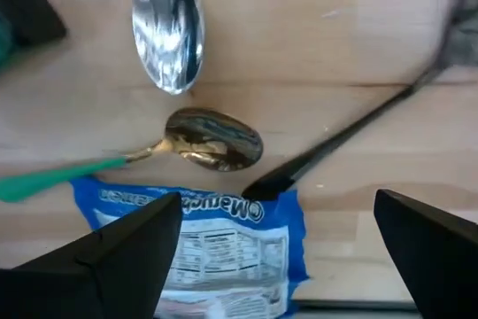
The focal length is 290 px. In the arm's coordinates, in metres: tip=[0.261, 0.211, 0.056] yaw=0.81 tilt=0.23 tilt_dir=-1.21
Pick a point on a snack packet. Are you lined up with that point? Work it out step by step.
Snack packet: pixel (236, 276)
Going straight down, the gripper lands at: (288, 128)
Error right in the picture: about -0.027 m
Error up in the picture: about -0.082 m
Picture right, in the arm's axes = (cos(yaw), sin(yaw)) = (cos(0.81), sin(0.81)) = (0.689, 0.724)
Picture up, in the arm's axes = (-sin(yaw), cos(yaw)) = (-0.724, 0.689)
Move = error right * picture right + error up * picture up = -0.027 * (0.689, 0.724) + (-0.082) * (-0.724, 0.689) = (0.041, -0.076) m
New position = tip + move = (0.261, 0.211) + (0.041, -0.076) = (0.302, 0.135) m
Length of the move = sqrt(0.041^2 + (-0.076)^2) = 0.086 m
Lined up (within 0.02 m)? 0.086 >= 0.02, so no
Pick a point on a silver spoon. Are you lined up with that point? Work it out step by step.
Silver spoon: pixel (167, 21)
Going straight down, the gripper lands at: (288, 128)
Error right in the picture: about -0.054 m
Error up in the picture: about 0.057 m
Picture right, in the arm's axes = (cos(yaw), sin(yaw)) = (cos(0.81), sin(0.81)) = (0.689, 0.724)
Picture up, in the arm's axes = (-sin(yaw), cos(yaw)) = (-0.724, 0.689)
Move = error right * picture right + error up * picture up = -0.054 * (0.689, 0.724) + 0.057 * (-0.724, 0.689) = (-0.078, 0.000) m
New position = tip + move = (0.261, 0.211) + (-0.078, 0.000) = (0.183, 0.211) m
Length of the move = sqrt((-0.078)^2 + 0.000^2) = 0.078 m
Lined up (within 0.02 m)? 0.078 >= 0.02, so no
